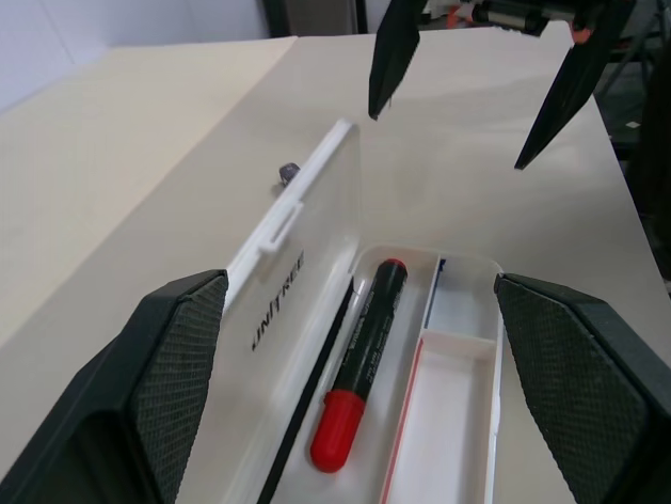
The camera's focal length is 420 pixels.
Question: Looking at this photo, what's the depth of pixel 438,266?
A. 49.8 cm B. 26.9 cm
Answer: B

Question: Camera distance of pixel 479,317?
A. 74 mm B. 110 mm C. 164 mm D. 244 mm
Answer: D

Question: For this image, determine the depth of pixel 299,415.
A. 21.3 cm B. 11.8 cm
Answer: A

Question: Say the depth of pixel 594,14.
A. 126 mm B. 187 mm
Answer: B

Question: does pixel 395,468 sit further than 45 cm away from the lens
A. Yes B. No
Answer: B

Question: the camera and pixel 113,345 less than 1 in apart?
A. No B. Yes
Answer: A

